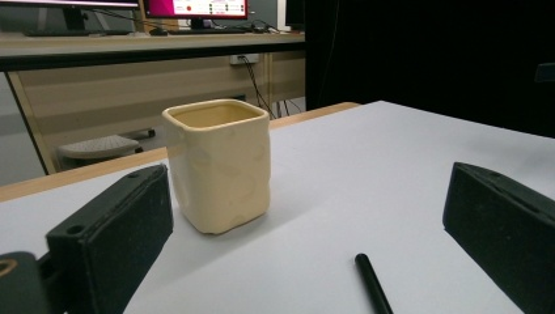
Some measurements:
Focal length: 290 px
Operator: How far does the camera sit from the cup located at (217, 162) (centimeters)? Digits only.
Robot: 24
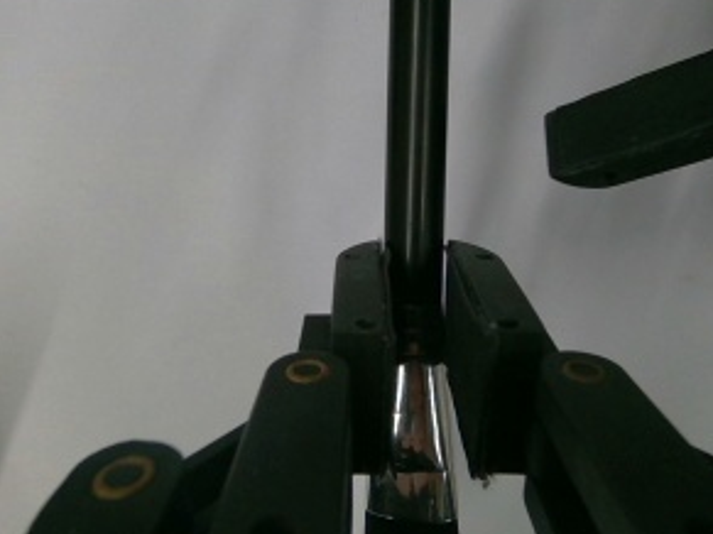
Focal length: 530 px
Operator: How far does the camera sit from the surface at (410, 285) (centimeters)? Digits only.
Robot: 9
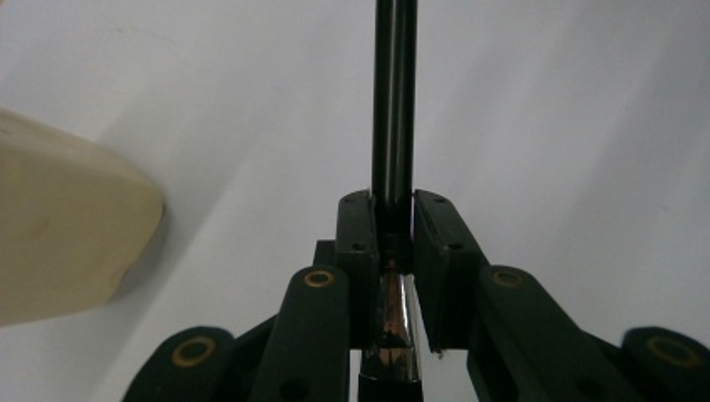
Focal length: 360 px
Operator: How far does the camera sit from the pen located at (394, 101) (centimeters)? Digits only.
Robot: 8
